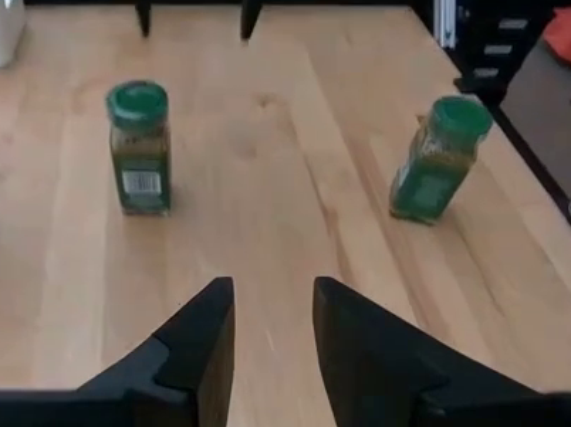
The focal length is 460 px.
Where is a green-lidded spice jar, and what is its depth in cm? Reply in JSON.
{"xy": [135, 100], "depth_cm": 32.4}
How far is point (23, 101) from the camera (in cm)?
48.3
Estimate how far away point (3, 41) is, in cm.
50.2
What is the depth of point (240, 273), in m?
0.367
